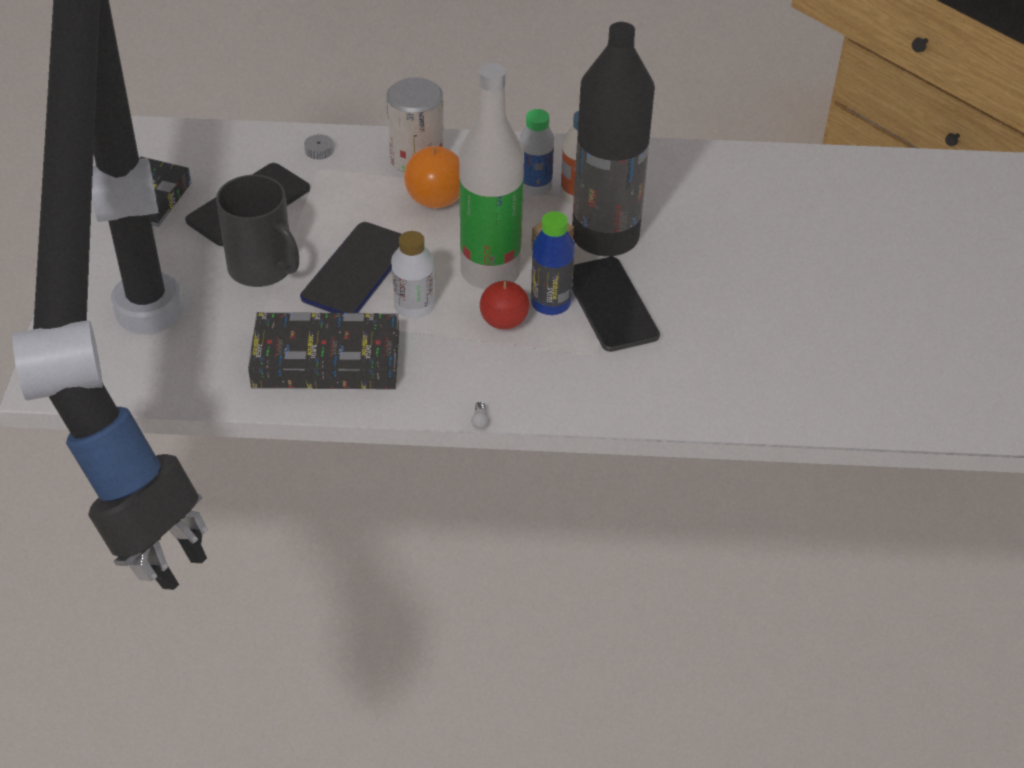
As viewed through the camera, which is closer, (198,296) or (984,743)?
(198,296)

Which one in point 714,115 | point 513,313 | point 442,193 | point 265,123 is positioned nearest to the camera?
point 513,313

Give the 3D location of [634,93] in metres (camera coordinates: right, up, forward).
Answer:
(0.142, 0.337, 1.802)

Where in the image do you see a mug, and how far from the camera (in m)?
(259, 238), 1.868 m

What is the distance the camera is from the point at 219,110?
3572mm

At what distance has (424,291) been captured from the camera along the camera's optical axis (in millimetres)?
1865

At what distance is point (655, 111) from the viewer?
11.800ft

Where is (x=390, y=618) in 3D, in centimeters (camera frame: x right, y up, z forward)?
(-20.6, -39.7, 262.9)

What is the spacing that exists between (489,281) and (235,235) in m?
0.313

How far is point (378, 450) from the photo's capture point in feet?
9.457

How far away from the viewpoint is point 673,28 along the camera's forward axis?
12.550ft

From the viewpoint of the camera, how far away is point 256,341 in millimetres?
1812

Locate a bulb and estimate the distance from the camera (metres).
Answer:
[479,416], 1.760 metres

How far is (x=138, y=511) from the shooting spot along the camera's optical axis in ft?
4.710

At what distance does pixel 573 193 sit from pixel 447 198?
167 mm

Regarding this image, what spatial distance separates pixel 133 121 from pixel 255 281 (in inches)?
15.27

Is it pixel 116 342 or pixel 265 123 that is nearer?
pixel 116 342

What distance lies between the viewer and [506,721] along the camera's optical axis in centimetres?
249.8

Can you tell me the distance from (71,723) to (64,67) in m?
1.289
